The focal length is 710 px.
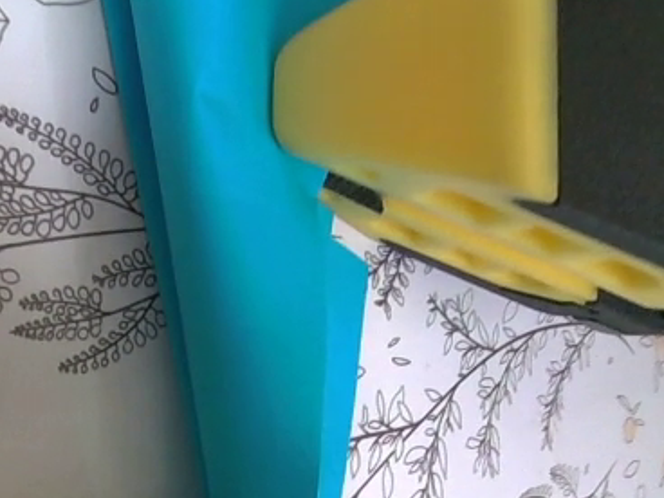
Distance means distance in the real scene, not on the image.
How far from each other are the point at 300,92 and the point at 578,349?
0.135 meters

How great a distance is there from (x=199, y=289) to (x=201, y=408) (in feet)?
0.057

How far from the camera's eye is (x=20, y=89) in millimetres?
88

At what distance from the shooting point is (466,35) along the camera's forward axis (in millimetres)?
86

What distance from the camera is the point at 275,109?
0.330 feet

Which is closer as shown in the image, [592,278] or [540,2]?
[540,2]

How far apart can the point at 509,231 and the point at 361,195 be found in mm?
24

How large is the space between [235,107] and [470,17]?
0.031 meters

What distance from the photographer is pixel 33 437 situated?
85 mm

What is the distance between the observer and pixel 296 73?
3.90 inches

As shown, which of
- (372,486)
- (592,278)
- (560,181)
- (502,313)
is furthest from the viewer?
(502,313)

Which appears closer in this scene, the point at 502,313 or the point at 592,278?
the point at 592,278

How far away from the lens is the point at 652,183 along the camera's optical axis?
0.083m

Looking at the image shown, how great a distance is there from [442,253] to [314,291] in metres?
0.034

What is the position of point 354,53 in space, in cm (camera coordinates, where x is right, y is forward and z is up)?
(0.3, 9.4, 2.5)

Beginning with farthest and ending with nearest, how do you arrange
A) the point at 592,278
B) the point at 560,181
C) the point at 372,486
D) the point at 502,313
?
1. the point at 502,313
2. the point at 372,486
3. the point at 592,278
4. the point at 560,181

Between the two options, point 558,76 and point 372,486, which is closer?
point 558,76

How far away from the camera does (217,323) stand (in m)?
0.093

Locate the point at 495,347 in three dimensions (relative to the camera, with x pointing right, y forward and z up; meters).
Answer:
(0.038, 0.169, -0.023)

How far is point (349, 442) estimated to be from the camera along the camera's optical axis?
0.416 feet

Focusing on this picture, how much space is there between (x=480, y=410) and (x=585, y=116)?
96mm

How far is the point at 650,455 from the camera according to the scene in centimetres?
23.7

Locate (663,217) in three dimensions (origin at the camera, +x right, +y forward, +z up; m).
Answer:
(0.036, 0.083, 0.003)
